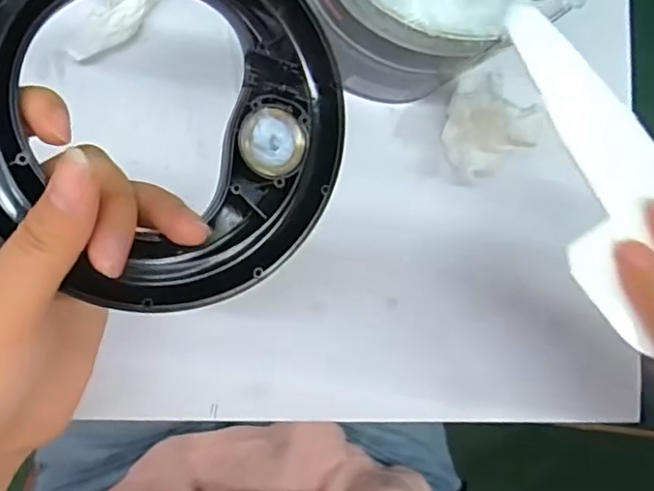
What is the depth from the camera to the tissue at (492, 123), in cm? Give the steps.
Edge pixels: (477, 68), (477, 178)
Real span across the line of sight ≈ 6.1 cm
Apparent span = 178 - 68 = 110 px
Focal length ≈ 600 px
Distance = focal length × real span / apparent span = 600 × 6.1 / 110 = 33.3 cm
